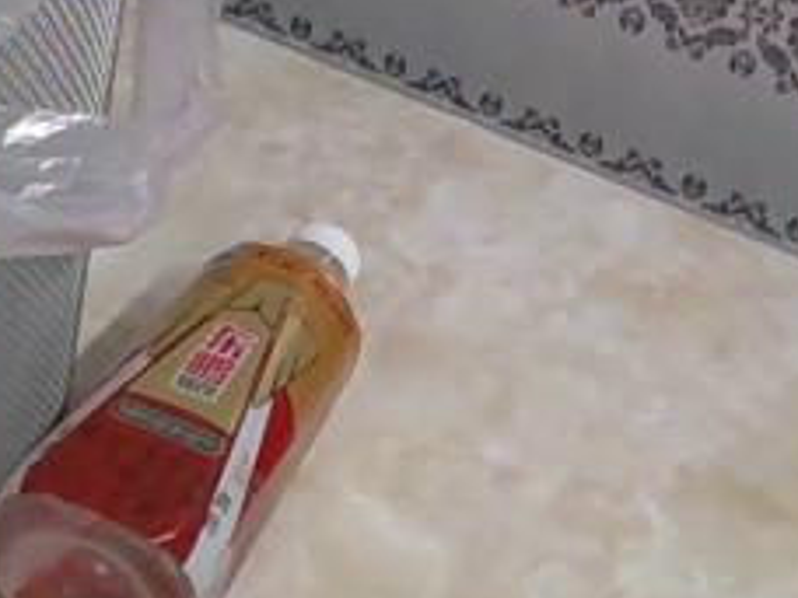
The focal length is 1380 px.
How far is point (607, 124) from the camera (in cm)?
74.0
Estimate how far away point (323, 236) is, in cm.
52.4
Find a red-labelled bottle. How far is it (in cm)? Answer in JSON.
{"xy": [124, 529], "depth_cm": 37.8}
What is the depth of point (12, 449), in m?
0.397
